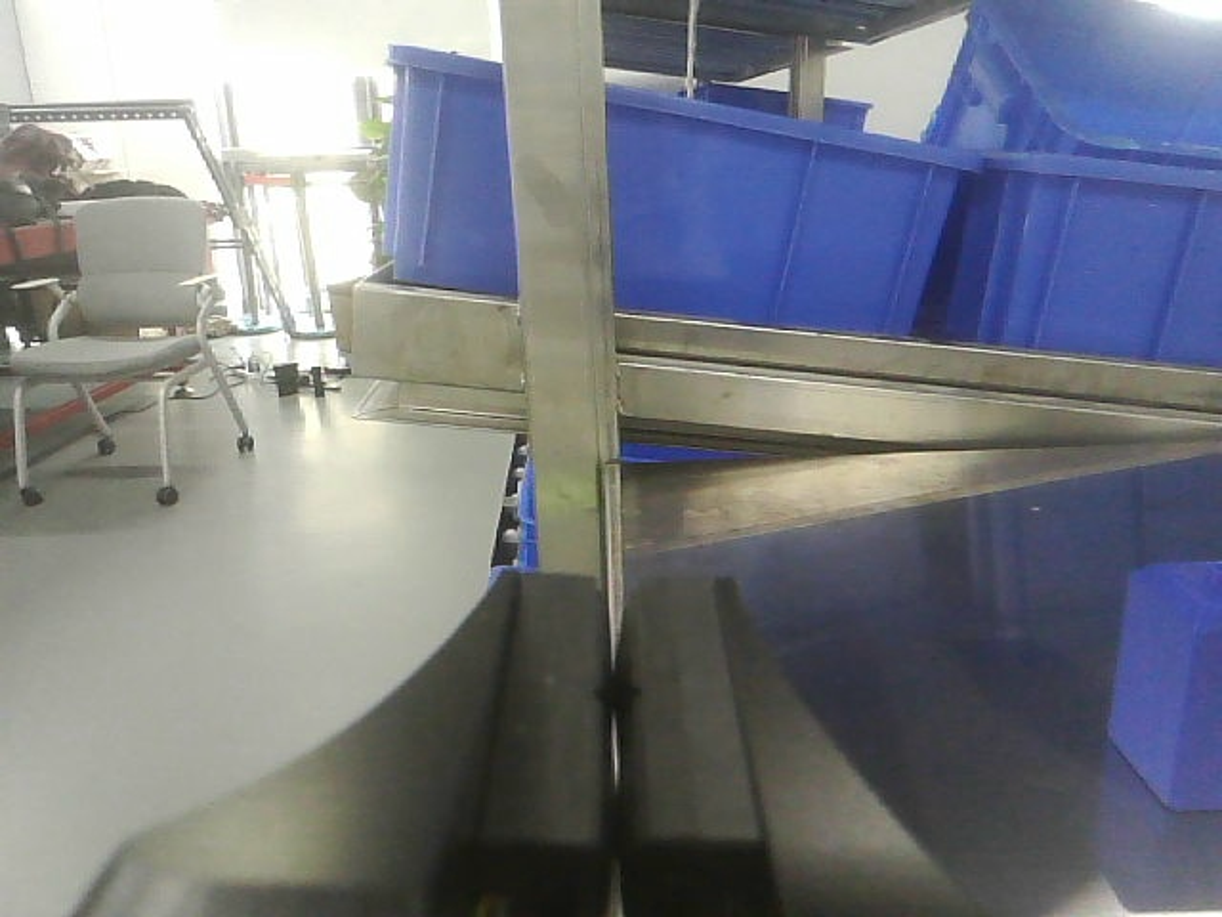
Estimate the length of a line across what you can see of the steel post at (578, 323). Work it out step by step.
Actual size ≈ 6.3 cm
Edge pixels: (519, 327), (613, 321)
Apparent size = √((613 − 519)² + (327 − 321)²) = 94 px
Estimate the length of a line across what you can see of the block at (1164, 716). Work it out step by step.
Actual size ≈ 8.2 cm
Edge pixels: (1164, 564), (1164, 807)
Apparent size = 807 − 564 = 243 px
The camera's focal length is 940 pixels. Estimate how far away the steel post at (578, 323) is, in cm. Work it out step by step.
Distance from the camera = focal length × actual size ÷ apparent size = 940 × 6.3 ÷ 94 = 63.0 cm
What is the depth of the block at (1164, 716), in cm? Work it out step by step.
Distance from the camera = focal length × actual size ÷ apparent size = 940 × 8.2 ÷ 243 = 31.7 cm
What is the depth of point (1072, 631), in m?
0.43
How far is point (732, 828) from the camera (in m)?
0.07
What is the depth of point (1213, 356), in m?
0.74
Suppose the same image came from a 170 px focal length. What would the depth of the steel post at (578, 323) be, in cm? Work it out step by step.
Distance from the camera = focal length × actual size ÷ apparent size = 170 × 6.3 ÷ 94 = 11.4 cm
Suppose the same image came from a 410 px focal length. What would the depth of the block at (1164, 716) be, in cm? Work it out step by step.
Distance from the camera = focal length × actual size ÷ apparent size = 410 × 8.2 ÷ 243 = 13.8 cm
